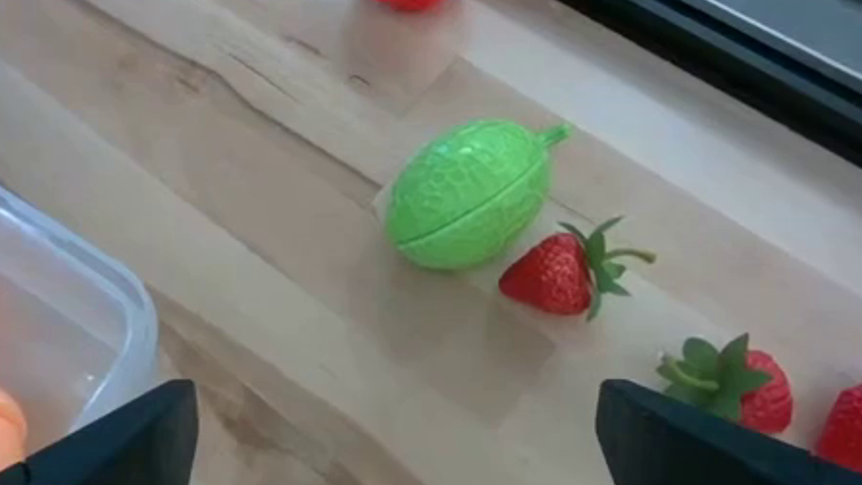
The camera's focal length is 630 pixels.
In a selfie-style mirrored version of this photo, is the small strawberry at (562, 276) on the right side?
No.
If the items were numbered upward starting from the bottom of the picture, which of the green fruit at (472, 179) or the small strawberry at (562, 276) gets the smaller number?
The small strawberry.
